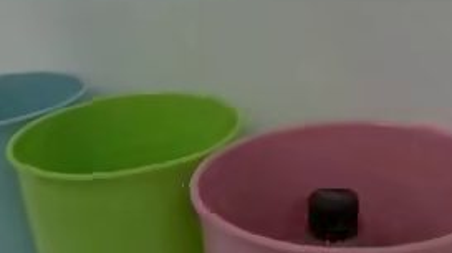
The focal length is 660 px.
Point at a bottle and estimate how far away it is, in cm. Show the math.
Pixel: (328, 215)
Edges: (308, 217), (358, 217)
Size in the image = 358 - 308 = 50 px
True size: about 2.9 cm
Depth = focal length * true size / size in the image = 660 * 2.9 / 50 = 38.3 cm
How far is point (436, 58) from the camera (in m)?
0.389
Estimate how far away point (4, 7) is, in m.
0.672
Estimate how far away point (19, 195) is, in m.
0.516
